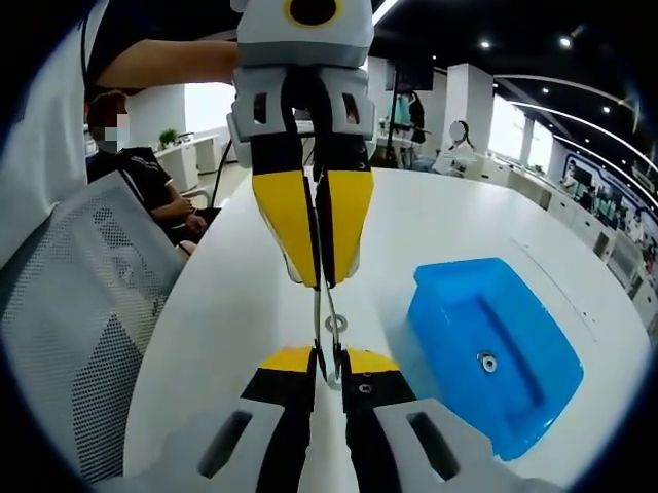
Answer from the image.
the spot at pixel <183, 109> distance from viewpoint = 2885 millimeters
the spot at pixel <325, 93> to the spot at pixel <190, 329> straight line = 215 millimeters
the spot at pixel <270, 105> ↔ the spot at pixel <183, 109> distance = 4926 millimeters
the spot at pixel <270, 105> depth value = 89 millimeters
Euclidean distance the spot at pixel <266, 243> to the spot at pixel <185, 127> = 4753 millimeters
the spot at pixel <185, 127> depth estimate = 3127 millimeters
camera-to-spot at pixel <266, 243> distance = 286 millimeters
the spot at pixel <190, 329> camera distance = 162 millimeters
